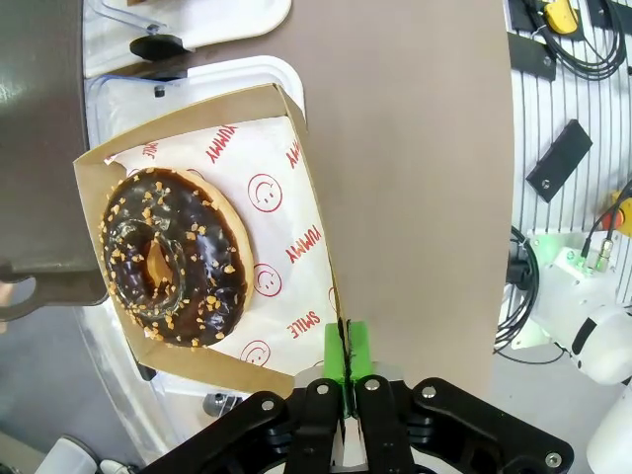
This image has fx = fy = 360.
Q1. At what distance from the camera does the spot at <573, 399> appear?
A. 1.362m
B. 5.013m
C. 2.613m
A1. A

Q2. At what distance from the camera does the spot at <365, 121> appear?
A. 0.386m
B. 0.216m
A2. A

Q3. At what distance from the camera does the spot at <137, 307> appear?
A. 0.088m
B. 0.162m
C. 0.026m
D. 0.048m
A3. B

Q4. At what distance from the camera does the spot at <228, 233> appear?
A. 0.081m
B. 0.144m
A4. B

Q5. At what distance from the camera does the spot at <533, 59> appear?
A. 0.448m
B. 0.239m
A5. A

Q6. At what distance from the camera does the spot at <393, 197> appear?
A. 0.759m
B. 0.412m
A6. B

